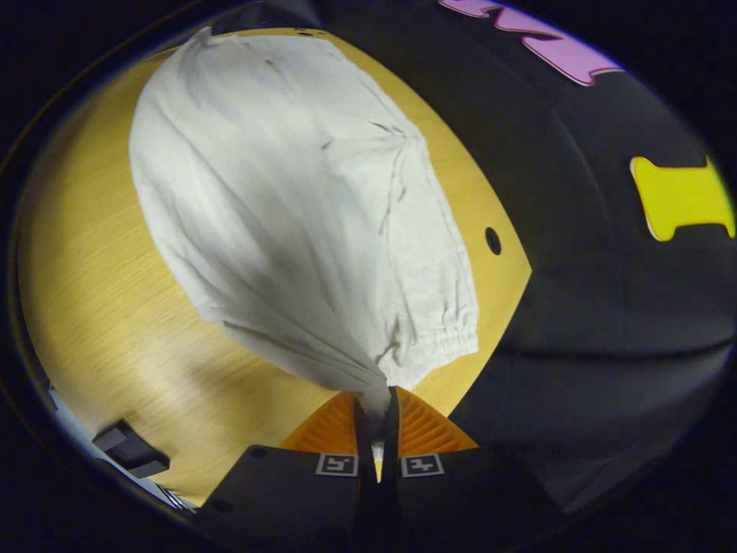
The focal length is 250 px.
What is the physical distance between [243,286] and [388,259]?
14.5 centimetres

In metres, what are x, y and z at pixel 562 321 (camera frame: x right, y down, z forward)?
(0.473, 0.121, 0.454)

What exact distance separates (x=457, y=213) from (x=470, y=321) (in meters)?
0.19

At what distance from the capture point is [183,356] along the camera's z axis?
13.8cm

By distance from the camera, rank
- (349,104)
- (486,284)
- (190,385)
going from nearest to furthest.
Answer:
(190,385) → (349,104) → (486,284)

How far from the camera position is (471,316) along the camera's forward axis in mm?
286

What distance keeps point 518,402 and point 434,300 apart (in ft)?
1.24

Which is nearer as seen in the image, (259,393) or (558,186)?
(259,393)

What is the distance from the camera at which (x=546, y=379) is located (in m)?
0.38

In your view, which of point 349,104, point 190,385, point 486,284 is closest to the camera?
point 190,385

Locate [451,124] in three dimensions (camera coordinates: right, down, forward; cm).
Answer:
(18.2, -39.0, 43.2)

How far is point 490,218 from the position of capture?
0.42 metres

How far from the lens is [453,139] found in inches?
17.10

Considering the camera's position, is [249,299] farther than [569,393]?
No

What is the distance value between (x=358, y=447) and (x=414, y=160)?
0.35 meters

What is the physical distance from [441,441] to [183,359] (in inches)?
7.16

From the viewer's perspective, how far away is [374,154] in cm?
26.4

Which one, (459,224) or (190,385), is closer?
(190,385)

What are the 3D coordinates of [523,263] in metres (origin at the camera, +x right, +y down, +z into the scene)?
(0.348, -0.035, 0.473)

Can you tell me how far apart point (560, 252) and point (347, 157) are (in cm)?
47.0

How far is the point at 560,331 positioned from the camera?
45.0 centimetres

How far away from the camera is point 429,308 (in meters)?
0.26

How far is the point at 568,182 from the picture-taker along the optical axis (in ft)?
1.01
